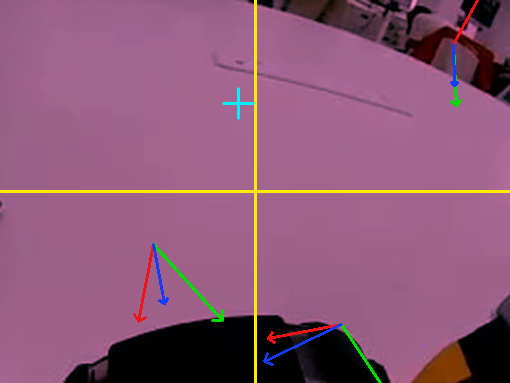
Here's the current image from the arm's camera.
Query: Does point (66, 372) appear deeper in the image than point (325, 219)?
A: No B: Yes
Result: A
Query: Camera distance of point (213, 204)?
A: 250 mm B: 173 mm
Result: A
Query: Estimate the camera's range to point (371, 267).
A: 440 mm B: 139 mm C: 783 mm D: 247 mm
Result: D
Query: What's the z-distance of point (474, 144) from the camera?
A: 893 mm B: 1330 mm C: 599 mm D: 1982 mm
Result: C
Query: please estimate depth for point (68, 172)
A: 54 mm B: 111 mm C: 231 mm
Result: C
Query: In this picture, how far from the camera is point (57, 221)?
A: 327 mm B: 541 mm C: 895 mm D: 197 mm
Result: D
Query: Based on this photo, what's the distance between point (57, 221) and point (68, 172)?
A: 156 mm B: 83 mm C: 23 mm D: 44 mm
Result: D
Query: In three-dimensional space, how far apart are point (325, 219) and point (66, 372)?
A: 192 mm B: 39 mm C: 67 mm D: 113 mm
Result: A
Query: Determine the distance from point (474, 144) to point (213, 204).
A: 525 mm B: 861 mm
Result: A
